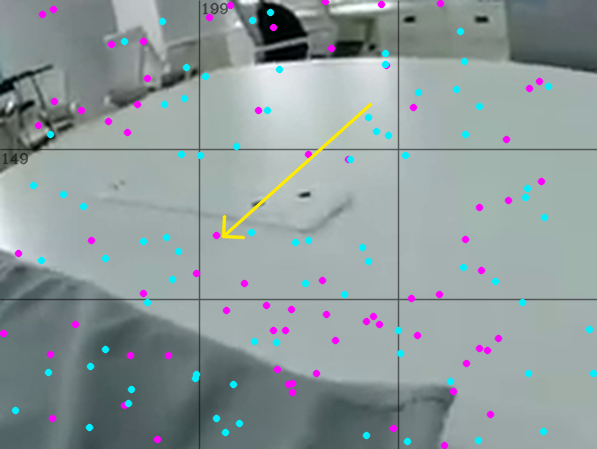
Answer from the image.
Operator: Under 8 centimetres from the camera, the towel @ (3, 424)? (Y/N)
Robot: N.
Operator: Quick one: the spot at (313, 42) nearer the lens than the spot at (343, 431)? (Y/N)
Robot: N.
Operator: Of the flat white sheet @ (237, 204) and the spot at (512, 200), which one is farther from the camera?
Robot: Ranking the spot at (512, 200) and the flat white sheet @ (237, 204) by depth, the farther comes out as the flat white sheet @ (237, 204).
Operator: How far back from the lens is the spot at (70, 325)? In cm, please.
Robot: The z-distance from the camera to the spot at (70, 325) is 26.7 centimetres.
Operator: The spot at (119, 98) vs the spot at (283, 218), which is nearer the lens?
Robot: Between the spot at (119, 98) and the spot at (283, 218), the one closer to the camera is the spot at (283, 218).
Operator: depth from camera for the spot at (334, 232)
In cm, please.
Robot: The depth of the spot at (334, 232) is 29.8 centimetres.
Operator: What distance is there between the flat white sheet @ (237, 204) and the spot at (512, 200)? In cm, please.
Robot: The real-world distance between the flat white sheet @ (237, 204) and the spot at (512, 200) is approximately 19.4 centimetres.
